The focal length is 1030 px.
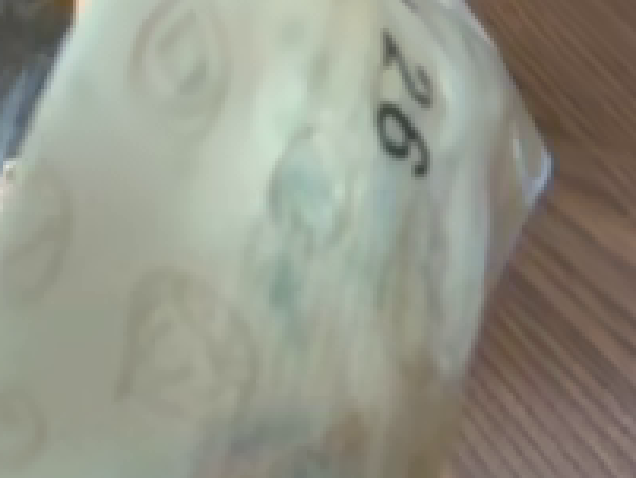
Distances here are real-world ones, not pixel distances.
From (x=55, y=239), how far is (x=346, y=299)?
2.5cm

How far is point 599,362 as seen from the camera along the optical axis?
45.3 cm

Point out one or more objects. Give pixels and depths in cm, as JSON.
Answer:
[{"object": "bag", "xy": [213, 216], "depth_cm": 7.3}]

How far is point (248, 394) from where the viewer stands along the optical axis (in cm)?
7.5

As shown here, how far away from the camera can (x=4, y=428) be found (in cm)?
6.4

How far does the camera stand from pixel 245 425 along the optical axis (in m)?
0.075

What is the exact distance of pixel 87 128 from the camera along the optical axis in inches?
2.65

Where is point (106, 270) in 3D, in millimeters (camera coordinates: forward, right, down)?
(68, -14, 2)

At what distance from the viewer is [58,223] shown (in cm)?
6.6

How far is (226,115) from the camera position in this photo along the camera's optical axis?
74mm

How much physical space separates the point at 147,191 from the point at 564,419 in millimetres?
393

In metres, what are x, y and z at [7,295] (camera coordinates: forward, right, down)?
(0.064, -0.020, 0.004)

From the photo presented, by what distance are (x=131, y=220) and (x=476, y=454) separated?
0.389 m

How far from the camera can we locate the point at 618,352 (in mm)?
453

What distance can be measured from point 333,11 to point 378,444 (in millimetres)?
34
